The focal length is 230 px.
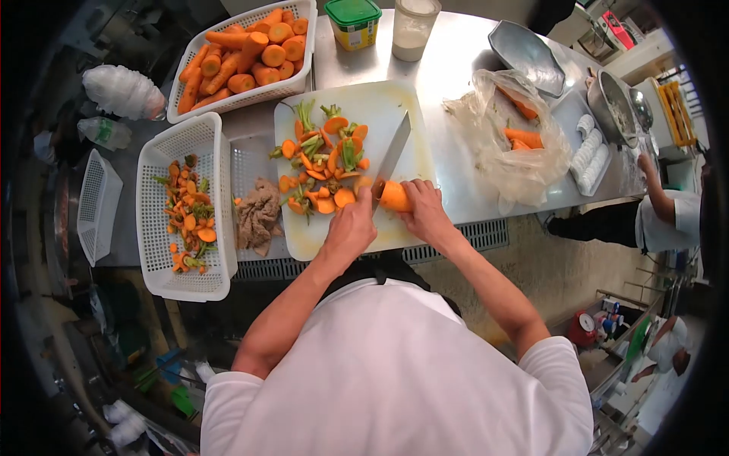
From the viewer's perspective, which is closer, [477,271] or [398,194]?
[477,271]

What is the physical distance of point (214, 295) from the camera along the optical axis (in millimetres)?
423

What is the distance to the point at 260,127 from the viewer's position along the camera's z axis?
20.16 inches

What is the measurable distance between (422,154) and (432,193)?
0.12 metres

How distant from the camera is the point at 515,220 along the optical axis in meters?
1.44

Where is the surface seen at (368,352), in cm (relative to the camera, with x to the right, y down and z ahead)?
(0.5, 14.1, 23.8)

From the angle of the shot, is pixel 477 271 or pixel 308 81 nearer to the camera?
pixel 477 271

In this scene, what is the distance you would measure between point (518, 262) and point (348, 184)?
1577 mm

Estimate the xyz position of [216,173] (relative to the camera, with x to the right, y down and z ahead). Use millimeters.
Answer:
(-315, -116, 417)

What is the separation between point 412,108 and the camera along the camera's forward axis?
1.573ft

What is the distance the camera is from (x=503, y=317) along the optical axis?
0.33 m

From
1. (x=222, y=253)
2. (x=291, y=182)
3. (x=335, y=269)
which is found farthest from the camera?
(x=291, y=182)

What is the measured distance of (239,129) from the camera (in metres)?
0.52

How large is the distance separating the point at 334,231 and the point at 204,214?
374 mm

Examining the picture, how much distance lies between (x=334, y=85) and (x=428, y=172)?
12.77 inches

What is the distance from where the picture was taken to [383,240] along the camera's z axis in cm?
48.5

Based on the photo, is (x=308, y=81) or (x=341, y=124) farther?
(x=308, y=81)

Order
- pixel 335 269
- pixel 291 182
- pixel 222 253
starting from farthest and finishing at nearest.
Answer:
pixel 291 182 > pixel 222 253 > pixel 335 269

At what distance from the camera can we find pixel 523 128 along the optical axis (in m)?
0.51

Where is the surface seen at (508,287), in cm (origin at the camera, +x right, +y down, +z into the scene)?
(24.5, 10.1, 33.2)

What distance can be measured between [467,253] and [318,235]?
305 mm

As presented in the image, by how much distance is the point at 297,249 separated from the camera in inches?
19.62

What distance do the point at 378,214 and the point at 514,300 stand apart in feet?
1.04
